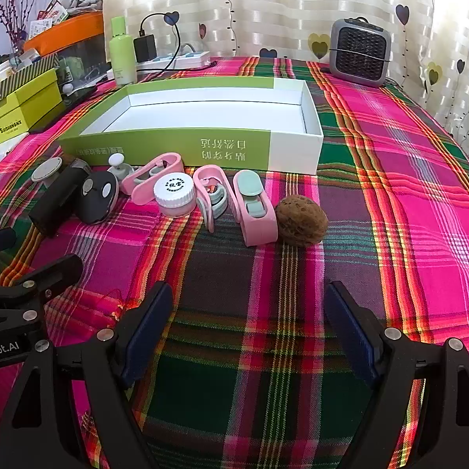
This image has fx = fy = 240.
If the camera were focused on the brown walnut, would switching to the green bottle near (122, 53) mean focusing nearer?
no
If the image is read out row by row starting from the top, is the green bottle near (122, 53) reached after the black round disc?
no
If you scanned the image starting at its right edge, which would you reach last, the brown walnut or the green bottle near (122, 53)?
the green bottle
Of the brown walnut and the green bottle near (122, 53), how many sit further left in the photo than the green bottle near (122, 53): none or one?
none
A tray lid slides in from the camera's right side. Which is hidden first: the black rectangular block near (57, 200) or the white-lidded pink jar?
the white-lidded pink jar
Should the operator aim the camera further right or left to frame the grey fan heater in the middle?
right
